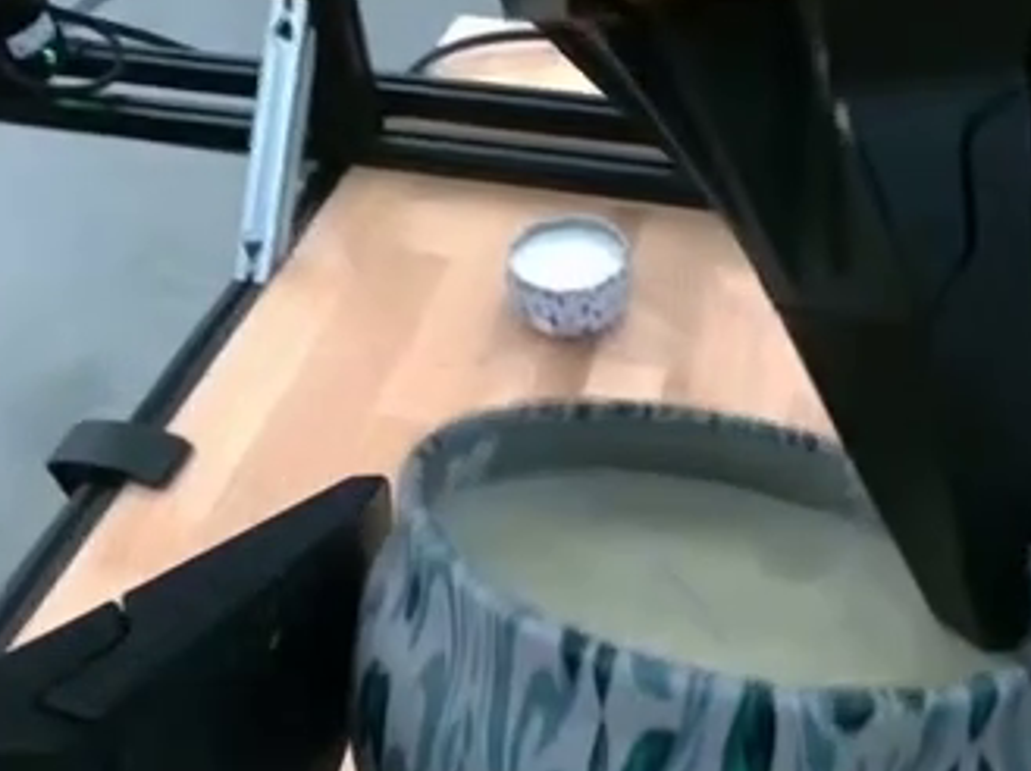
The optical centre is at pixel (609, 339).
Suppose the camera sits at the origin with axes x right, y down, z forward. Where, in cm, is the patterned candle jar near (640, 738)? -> 0.2, 2.6, 6.7
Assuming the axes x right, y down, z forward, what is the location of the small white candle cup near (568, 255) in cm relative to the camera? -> -2.1, -4.2, 49.6
